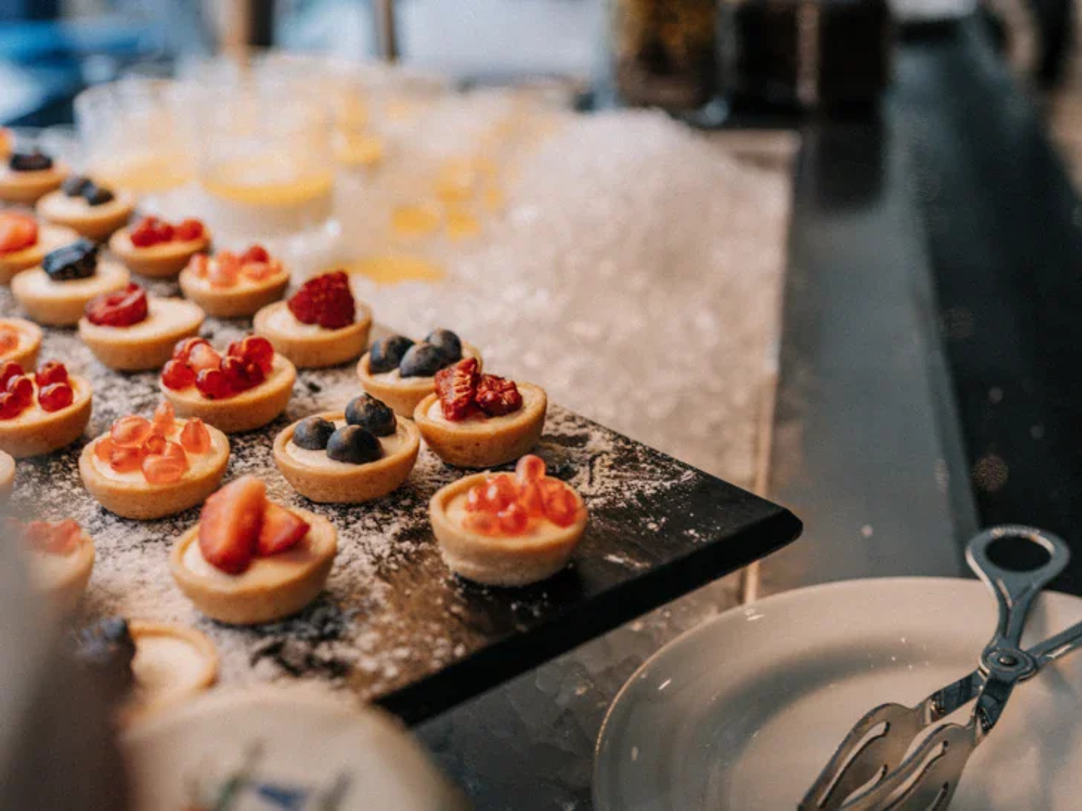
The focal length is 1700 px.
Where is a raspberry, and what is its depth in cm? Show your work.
Pixel: (324, 302)
Edges: (287, 305), (352, 299)
Size in pixels = sqrt((352 - 287)^2 + (305 - 299)^2) = 65 px
Real size ≈ 2.4 cm
Distance from the camera = focal length * real size / size in pixels = 1700 * 2.4 / 65 = 62.8 cm
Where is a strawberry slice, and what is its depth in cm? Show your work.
Pixel: (232, 525)
Edges: (219, 568), (248, 476)
Size in pixels = sqrt((248 - 219)^2 + (568 - 476)^2) = 96 px
Real size ≈ 2.6 cm
Distance from the camera = focal length * real size / size in pixels = 1700 * 2.6 / 96 = 46.0 cm
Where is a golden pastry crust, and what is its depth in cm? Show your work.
Pixel: (254, 590)
Edges: (186, 594), (333, 562)
Size in pixels = sqrt((333 - 186)^2 + (594 - 562)^2) = 150 px
Real size ≈ 4.0 cm
Distance from the camera = focal length * real size / size in pixels = 1700 * 4.0 / 150 = 45.3 cm
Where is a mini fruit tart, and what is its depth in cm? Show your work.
Pixel: (253, 556)
Edges: (170, 563), (336, 548)
Size in pixels = sqrt((336 - 170)^2 + (563 - 548)^2) = 167 px
Real size ≈ 4.5 cm
Distance from the camera = focal length * real size / size in pixels = 1700 * 4.5 / 167 = 45.8 cm
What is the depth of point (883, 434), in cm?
66.9
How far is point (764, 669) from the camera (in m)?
0.480
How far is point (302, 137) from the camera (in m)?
0.862
